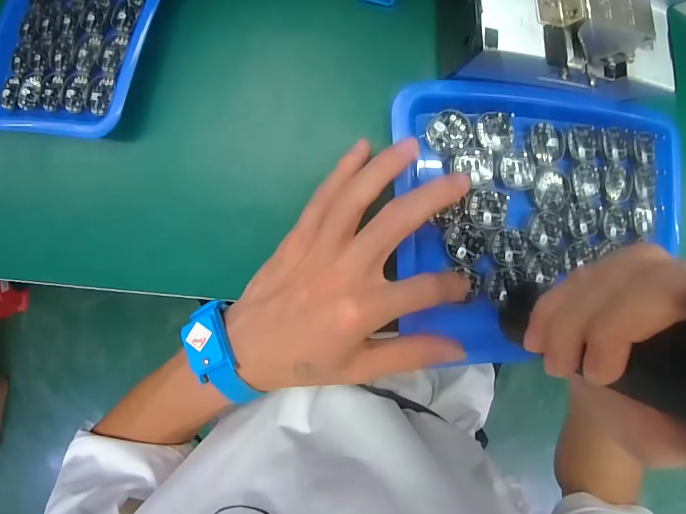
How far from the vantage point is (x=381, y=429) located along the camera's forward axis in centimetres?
28.4

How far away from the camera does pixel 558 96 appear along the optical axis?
20.8 cm

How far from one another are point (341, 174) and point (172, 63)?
0.14 m

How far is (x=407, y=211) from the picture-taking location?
19.7 cm

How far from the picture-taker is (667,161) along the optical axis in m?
0.22

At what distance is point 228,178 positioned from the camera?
245 mm

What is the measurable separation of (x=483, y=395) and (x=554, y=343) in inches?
14.50

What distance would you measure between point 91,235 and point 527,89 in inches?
11.67

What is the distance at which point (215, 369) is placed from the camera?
218 millimetres

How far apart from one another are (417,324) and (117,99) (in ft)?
0.78

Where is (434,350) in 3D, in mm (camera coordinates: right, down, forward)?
(51, 52, 218)

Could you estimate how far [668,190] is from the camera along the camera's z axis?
222 mm

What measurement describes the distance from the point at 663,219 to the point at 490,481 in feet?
0.80

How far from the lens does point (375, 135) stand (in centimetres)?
24.4

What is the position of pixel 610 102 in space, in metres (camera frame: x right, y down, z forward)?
(0.167, -0.106, 0.204)

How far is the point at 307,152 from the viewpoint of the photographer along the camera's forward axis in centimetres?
24.5

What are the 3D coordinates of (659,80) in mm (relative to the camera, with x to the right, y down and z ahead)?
(166, -104, 154)
